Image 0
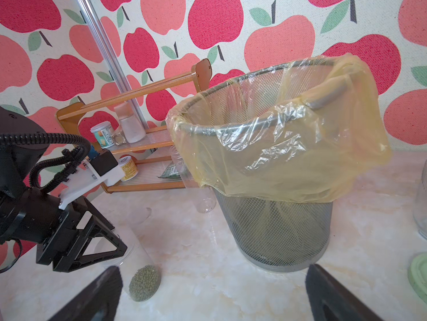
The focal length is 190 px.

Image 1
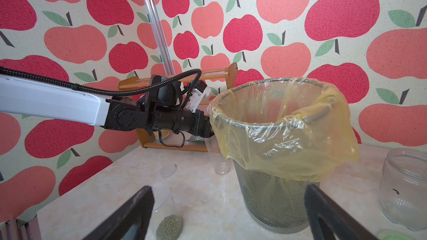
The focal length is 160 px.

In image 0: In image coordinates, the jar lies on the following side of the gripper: left.
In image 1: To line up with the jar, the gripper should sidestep right.
